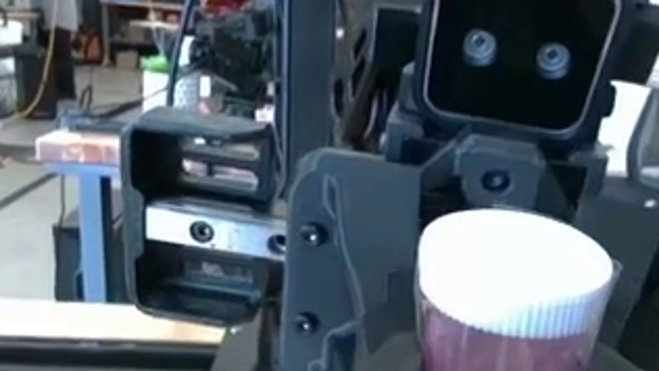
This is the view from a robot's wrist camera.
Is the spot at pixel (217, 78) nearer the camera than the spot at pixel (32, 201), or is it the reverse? spot at pixel (217, 78)
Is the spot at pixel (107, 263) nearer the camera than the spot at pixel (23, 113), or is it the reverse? spot at pixel (107, 263)
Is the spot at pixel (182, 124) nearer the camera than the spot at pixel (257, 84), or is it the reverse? spot at pixel (182, 124)
